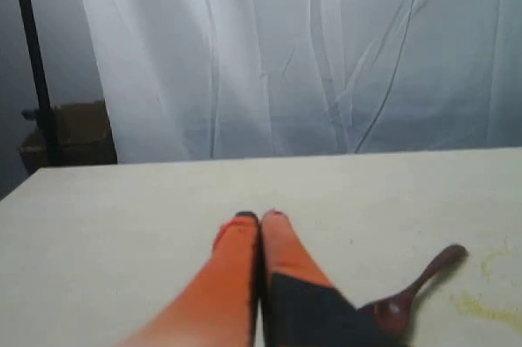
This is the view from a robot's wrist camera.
> fingertips to the dark reddish-brown wooden spoon near (391, 311), full move in tool frame pls
Right 11 cm, down 21 cm and forward 20 cm.
> fingertips to the spoon handle near (453, 252), full move in tool frame pls
Right 20 cm, down 21 cm and forward 27 cm.
